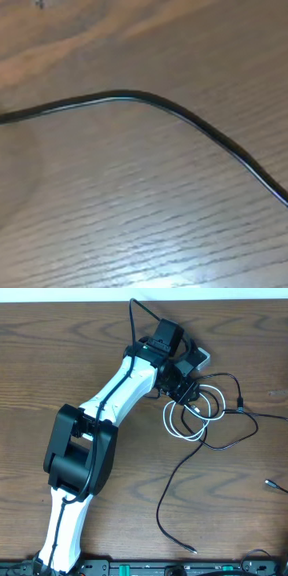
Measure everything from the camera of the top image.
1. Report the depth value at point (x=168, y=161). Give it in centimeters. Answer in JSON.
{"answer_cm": 26.3}
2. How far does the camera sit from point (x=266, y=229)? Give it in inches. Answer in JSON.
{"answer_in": 10.1}
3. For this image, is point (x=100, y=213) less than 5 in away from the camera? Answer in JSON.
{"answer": false}
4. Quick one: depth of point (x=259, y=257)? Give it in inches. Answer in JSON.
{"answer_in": 10.2}
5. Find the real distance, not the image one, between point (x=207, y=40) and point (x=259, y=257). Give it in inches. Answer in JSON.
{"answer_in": 4.9}
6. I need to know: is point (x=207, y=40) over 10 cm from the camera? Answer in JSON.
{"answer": true}
